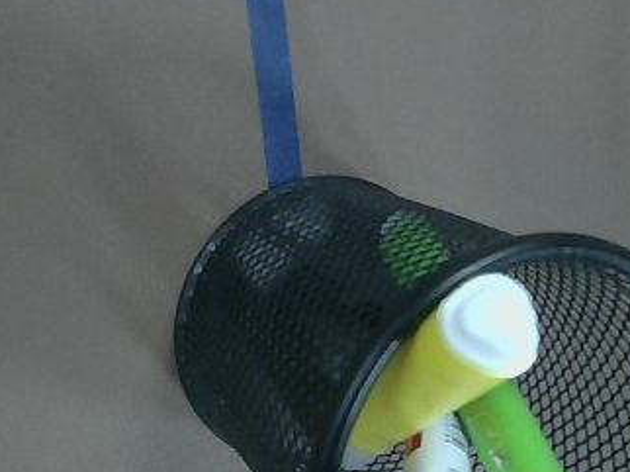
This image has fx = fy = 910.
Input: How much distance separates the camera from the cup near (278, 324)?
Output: ~194 millimetres
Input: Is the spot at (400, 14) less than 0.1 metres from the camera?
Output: no
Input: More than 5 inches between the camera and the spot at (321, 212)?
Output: yes
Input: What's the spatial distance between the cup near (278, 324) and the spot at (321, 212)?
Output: ~36 millimetres
